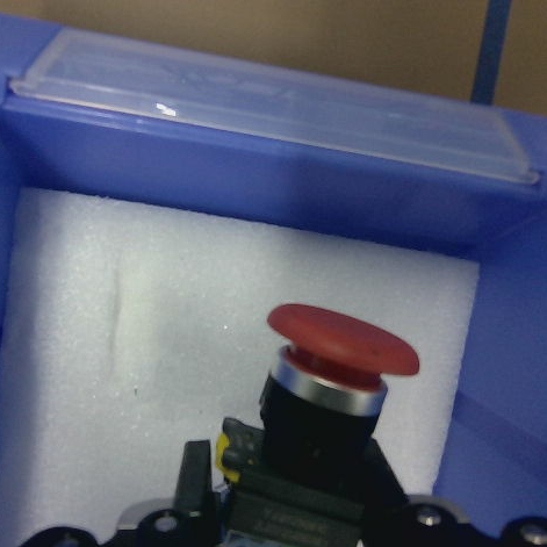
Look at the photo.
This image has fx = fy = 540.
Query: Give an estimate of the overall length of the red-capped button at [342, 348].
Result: ~4.1 cm
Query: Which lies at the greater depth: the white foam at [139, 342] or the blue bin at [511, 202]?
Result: The white foam
